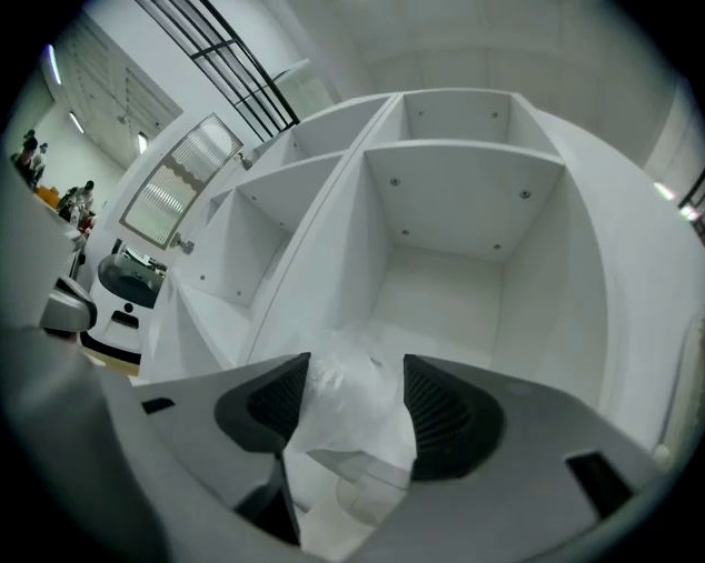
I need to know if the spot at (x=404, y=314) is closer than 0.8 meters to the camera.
Yes
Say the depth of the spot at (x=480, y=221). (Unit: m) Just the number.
0.231
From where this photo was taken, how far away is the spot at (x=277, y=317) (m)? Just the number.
0.150
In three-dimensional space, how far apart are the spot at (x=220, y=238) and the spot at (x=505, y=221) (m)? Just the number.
0.659
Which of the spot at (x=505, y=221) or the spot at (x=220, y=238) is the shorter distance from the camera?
spot at (x=505, y=221)
